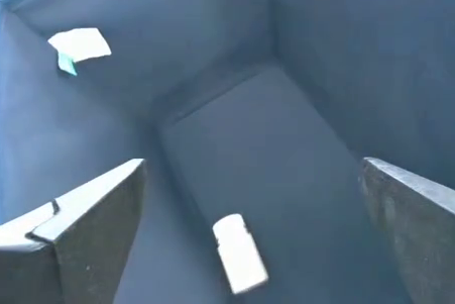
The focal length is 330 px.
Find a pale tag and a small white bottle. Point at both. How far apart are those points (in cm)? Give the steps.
Pale tag: pixel (79, 45), depth: about 29.5 cm
Small white bottle: pixel (240, 252), depth: about 34.9 cm
Offset across the image: about 25.6 cm
Depth offset = 34.9 - 29.5 = 5.4 cm
Distance = sqrt(offset across the image^2 + depth offset^2) = sqrt(25.6^2 + 5.4^2) = 26.2 cm
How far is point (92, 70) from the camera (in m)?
0.324
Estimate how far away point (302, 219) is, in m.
0.359
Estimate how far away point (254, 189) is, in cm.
38.4
